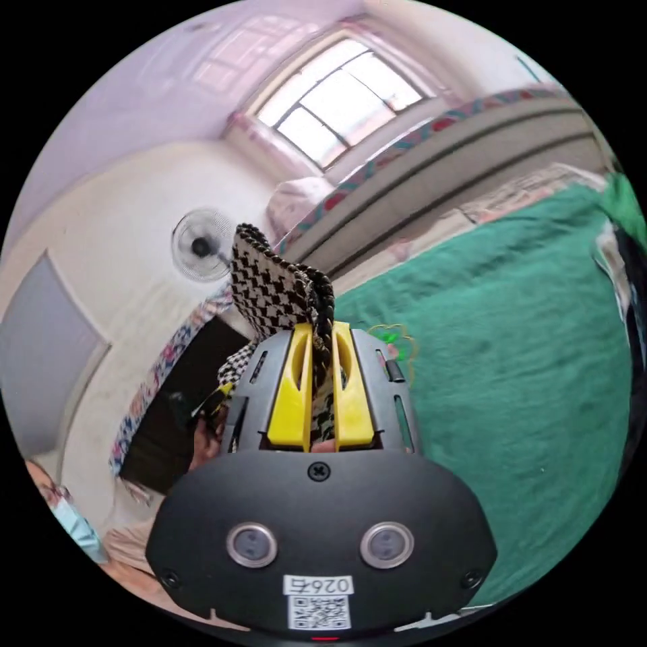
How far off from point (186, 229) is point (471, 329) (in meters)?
1.641

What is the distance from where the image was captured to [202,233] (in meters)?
1.077

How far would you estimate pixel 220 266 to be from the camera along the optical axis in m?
1.324

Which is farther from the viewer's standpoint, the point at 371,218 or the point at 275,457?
the point at 371,218

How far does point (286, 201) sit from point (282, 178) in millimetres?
1158

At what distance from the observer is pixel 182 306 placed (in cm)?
141.0

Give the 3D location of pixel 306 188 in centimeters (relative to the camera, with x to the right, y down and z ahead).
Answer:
(-28.4, -196.6, 226.4)

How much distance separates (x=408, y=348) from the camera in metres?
0.434

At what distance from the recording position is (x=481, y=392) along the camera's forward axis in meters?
0.245

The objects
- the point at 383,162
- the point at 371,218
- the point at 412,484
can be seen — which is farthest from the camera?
the point at 371,218

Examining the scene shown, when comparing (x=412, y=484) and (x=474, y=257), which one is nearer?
(x=412, y=484)

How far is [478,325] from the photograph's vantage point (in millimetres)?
319

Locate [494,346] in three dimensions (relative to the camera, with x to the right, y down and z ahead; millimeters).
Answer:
(307, 35, 267)

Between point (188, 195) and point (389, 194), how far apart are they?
242.2cm

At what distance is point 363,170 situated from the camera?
1002 mm

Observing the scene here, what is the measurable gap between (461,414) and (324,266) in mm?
1561

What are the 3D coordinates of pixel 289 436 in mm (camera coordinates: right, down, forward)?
(-13, 39, 61)

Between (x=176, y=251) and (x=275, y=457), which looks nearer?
(x=275, y=457)

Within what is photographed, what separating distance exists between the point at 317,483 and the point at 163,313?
186.9cm

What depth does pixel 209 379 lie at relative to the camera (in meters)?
1.293

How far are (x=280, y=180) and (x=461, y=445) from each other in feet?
13.157

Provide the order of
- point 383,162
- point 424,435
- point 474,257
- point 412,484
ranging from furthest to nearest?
1. point 383,162
2. point 474,257
3. point 424,435
4. point 412,484

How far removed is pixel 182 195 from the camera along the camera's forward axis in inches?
64.14
